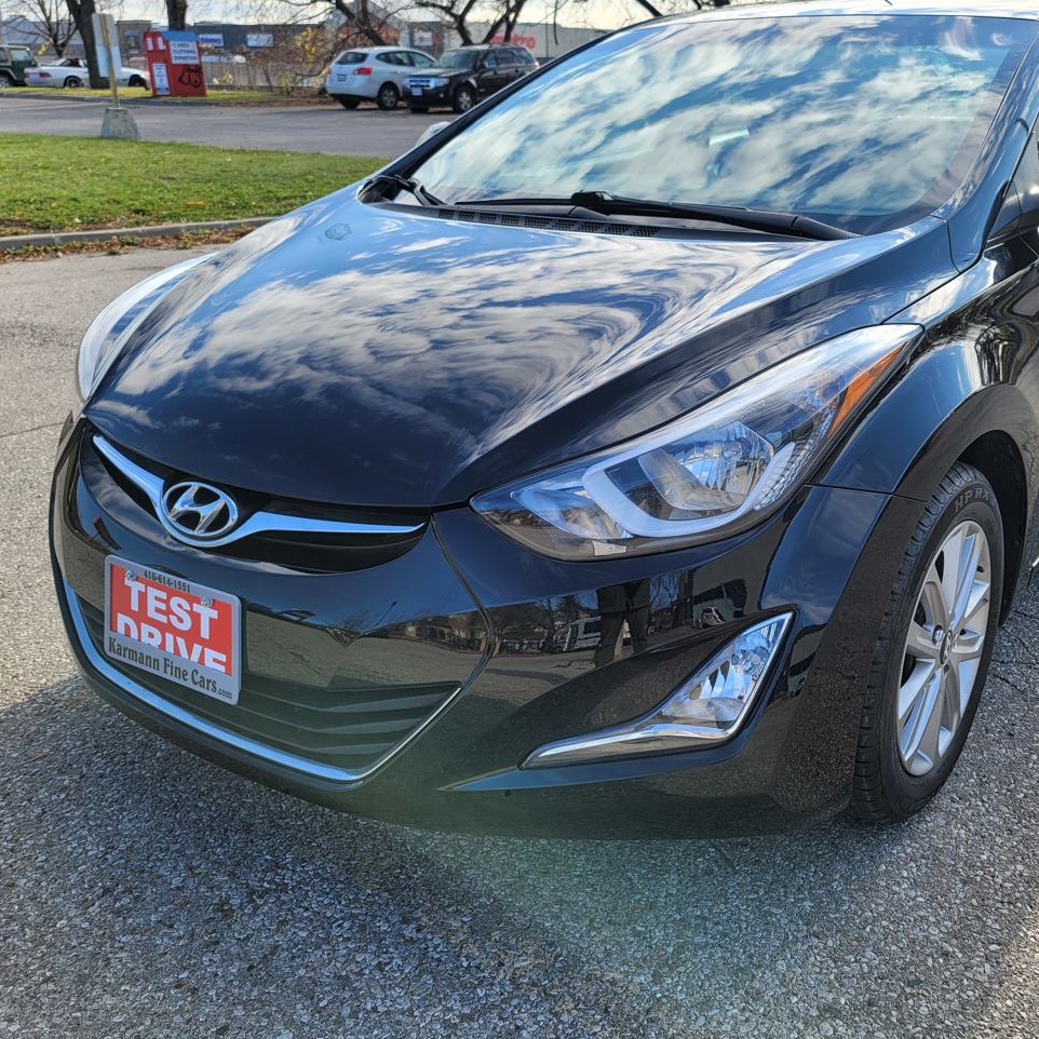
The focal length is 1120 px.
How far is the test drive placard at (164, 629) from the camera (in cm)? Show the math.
Edge pixels: (107, 556), (235, 703)
Real size ≈ 28.8 cm
Size in the image = sqrt((235 - 107)^2 + (703 - 556)^2) = 195 px
Distance from the camera = focal length * real size / size in the image = 1120 * 28.8 / 195 = 165.4 cm
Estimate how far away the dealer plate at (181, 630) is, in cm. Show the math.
Edge pixels: (108, 556), (235, 703)
Real size ≈ 28.7 cm
Size in the image = sqrt((235 - 108)^2 + (703 - 556)^2) = 194 px
Distance from the camera = focal length * real size / size in the image = 1120 * 28.7 / 194 = 165.7 cm
